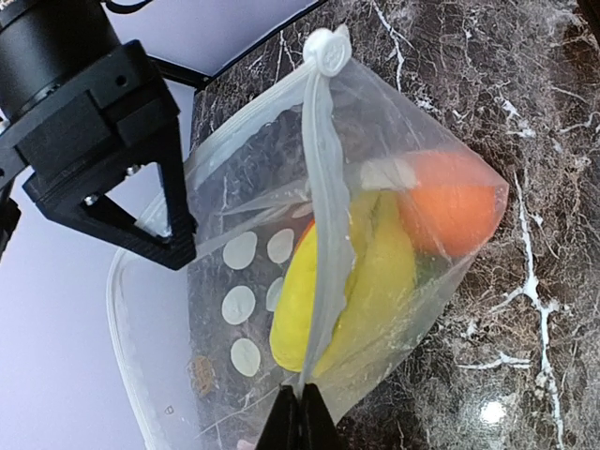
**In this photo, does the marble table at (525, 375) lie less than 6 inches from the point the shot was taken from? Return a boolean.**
False

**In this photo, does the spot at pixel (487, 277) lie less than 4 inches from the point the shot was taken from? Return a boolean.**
False

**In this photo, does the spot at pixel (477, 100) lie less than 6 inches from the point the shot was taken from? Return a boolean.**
False

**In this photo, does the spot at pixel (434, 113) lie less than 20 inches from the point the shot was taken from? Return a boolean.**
True

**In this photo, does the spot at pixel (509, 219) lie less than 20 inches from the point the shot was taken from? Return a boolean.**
True

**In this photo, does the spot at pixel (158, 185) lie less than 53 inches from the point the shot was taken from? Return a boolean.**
True

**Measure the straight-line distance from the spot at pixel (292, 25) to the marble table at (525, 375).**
In the real scene, the spot at pixel (292, 25) and the marble table at (525, 375) are separated by 21.9 inches, point to point.

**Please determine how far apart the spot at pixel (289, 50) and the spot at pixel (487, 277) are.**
The distance from the spot at pixel (289, 50) to the spot at pixel (487, 277) is 16.6 inches.

